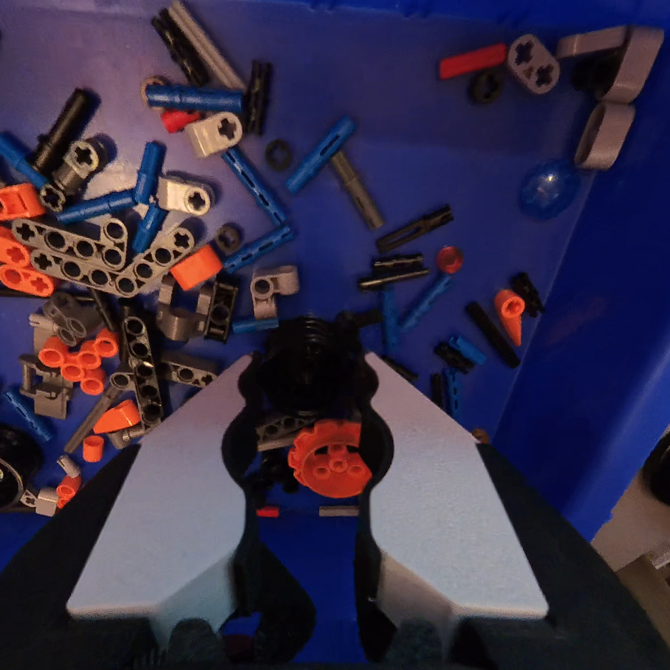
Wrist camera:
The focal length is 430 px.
Input: Judging by depth only, is the surface at (215,92) nearer to the viewer than the surface at (519,209)? (yes/no)
Output: yes
Input: depth of the surface at (449,191)
Roughly is fine.
Output: Roughly 14 cm.
Input: What distance separates the blue bin at (627,277) from the camera? Roughly is fine.
Output: That's 13 cm.
Input: How far away from the viewer does the surface at (601,476) sit? Roughly is fine.
Output: Roughly 13 cm from the viewpoint.
